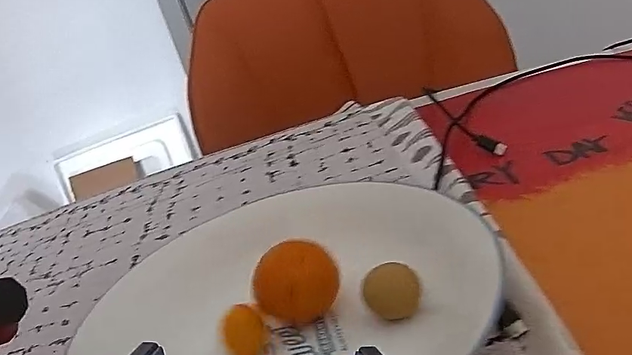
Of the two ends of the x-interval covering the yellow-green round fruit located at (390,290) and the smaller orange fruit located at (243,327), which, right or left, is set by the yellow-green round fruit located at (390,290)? right
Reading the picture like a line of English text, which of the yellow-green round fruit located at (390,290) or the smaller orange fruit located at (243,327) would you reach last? the yellow-green round fruit
